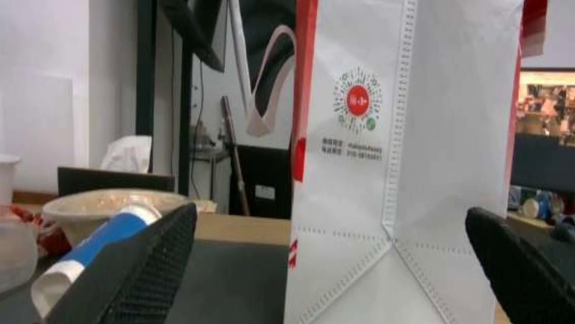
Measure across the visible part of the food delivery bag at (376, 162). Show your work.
Physical size ≈ 18.4 cm
Edges: (292, 156), (510, 174)
Apparent size = √((510 − 292)² + (174 − 156)²) = 219 px
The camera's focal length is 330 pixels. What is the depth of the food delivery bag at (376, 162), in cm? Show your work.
Distance from the camera = focal length × physical size ÷ apparent size = 330 × 18.4 ÷ 219 = 27.7 cm
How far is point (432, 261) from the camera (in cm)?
29.2
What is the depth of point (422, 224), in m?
0.291
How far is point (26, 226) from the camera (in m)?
0.417
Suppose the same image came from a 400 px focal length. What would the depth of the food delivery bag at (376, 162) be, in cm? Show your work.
Distance from the camera = focal length × physical size ÷ apparent size = 400 × 18.4 ÷ 219 = 33.6 cm
